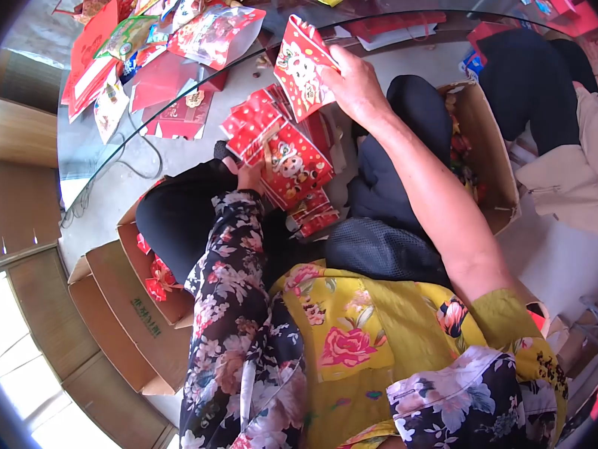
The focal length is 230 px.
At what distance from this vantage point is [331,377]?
0.606ft

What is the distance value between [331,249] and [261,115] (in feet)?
1.119

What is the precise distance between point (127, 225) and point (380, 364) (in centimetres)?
73.8

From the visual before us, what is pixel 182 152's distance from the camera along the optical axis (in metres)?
0.808

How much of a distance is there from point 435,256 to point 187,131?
36.03 inches

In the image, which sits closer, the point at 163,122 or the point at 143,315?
the point at 143,315

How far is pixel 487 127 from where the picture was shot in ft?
1.438

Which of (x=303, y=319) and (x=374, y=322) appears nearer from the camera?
(x=374, y=322)

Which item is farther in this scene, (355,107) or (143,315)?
(143,315)

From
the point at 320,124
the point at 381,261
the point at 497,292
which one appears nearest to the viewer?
the point at 497,292

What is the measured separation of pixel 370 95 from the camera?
8.76 inches

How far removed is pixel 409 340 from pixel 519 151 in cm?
100.2

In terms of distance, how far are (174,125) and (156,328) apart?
776 millimetres

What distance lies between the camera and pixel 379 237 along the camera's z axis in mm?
308

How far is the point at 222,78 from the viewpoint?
71.0cm

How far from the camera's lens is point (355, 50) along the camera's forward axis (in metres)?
0.561

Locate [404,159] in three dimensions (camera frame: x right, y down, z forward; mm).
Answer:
(122, -75, 240)

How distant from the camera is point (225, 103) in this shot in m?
0.751

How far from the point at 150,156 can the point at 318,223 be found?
781 mm

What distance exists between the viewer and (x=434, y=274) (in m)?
0.300

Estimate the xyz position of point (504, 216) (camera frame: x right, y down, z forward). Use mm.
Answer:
(684, -18, 539)

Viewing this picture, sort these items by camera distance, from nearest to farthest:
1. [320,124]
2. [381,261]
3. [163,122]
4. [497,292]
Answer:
[497,292]
[381,261]
[320,124]
[163,122]

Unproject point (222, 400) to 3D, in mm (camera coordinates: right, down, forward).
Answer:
(-73, 165, 160)
